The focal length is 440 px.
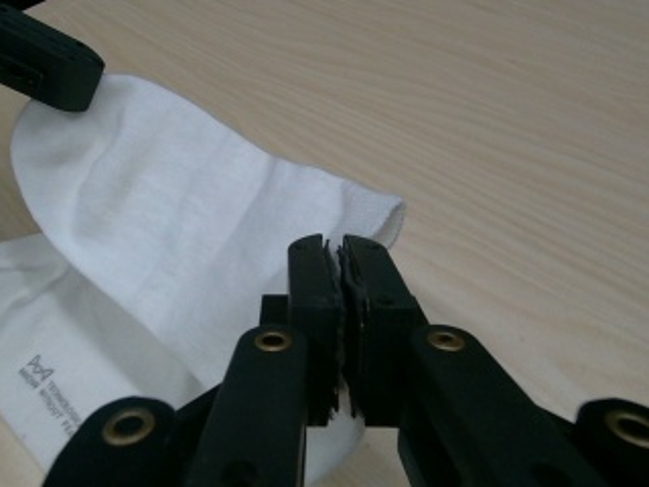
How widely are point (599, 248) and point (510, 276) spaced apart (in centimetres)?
4.9

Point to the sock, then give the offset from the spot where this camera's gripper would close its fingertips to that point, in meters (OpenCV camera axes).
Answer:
(169, 234), offset (-0.059, -0.010, 0.048)

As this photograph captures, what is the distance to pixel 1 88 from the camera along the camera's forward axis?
0.31 meters

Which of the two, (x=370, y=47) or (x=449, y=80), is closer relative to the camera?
(x=449, y=80)

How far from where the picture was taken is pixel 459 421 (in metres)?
0.06

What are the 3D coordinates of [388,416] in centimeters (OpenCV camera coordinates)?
(1.1, 3.0, 7.8)

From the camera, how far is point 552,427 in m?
0.05

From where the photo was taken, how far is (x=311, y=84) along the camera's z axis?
30.6 cm

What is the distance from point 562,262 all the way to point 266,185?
15.2 centimetres

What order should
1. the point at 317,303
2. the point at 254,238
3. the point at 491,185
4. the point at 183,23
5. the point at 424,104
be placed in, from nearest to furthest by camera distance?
1. the point at 317,303
2. the point at 254,238
3. the point at 491,185
4. the point at 424,104
5. the point at 183,23

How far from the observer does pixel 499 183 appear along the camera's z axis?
25.0cm

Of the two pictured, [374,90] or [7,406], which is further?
[374,90]

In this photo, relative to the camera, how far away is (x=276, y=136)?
0.902ft

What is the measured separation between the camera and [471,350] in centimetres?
7.0

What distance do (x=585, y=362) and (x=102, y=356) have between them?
0.21m

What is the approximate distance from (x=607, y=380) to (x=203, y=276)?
16.7 centimetres

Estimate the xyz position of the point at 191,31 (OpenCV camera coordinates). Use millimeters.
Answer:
(-108, -173, 351)

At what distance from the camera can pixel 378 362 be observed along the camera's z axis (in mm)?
76
